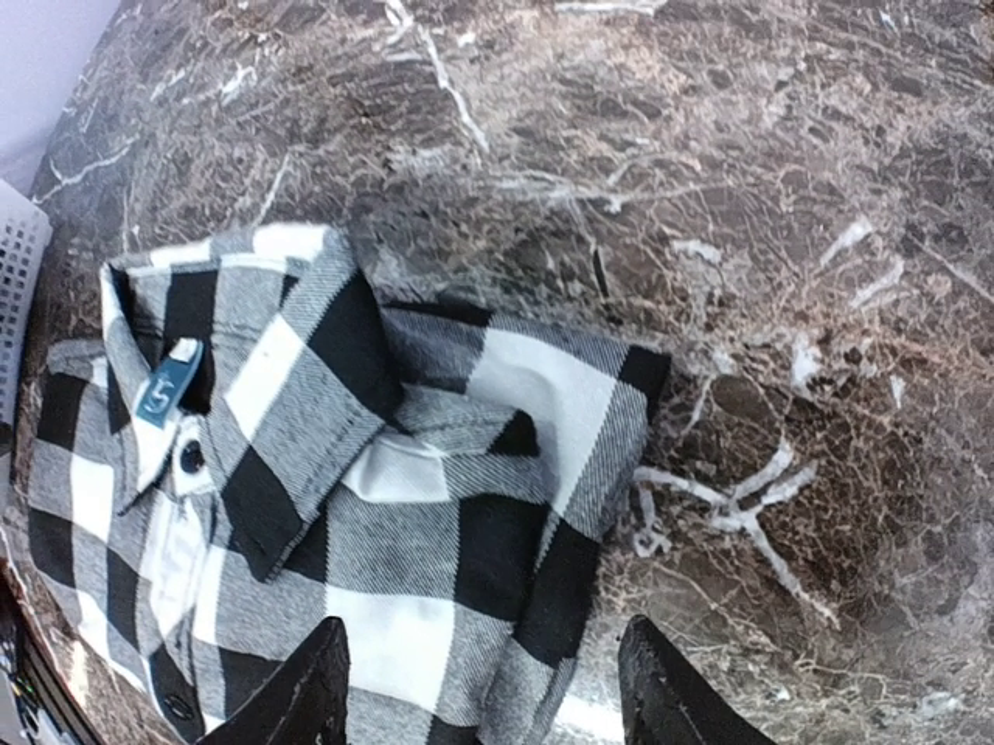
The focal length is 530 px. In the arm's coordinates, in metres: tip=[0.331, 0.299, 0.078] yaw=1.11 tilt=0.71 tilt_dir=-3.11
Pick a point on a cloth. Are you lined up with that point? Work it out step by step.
Cloth: pixel (409, 472)
Where the gripper would land if lowered vertically: (549, 591)
Offset right in the image ≈ -0.030 m
Offset up in the image ≈ 0.033 m
Image right, in the arm's axes = (cos(yaw), sin(yaw)) = (cos(1.11), sin(1.11)) = (0.445, 0.896)
Image up, in the arm's axes = (-sin(yaw), cos(yaw)) = (-0.896, 0.445)
Move = offset right · image right + offset up · image up = -0.030 · (0.445, 0.896) + 0.033 · (-0.896, 0.445) = (-0.043, -0.012) m
Goal = tip + move = (0.331, 0.299) + (-0.043, -0.012) = (0.288, 0.287) m
Length of the move = √((-0.043)² + (-0.012)²) = 0.045 m
Lined up (within 0.02 m)? 0.045 ≥ 0.02, so no
